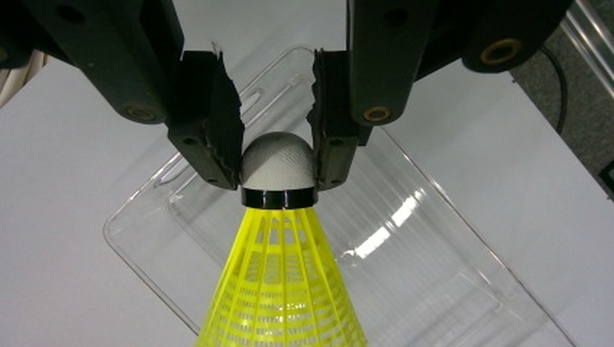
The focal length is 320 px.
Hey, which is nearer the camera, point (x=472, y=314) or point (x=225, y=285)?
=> point (x=225, y=285)
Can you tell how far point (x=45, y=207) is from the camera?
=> 0.251 meters
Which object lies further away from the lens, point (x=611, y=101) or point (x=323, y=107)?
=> point (x=611, y=101)
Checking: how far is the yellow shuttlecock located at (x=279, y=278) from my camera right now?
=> 0.087 meters
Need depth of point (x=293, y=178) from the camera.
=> 0.094 meters
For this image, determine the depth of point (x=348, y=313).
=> 0.091 meters
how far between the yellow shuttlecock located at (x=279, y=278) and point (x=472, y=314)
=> 0.234 meters
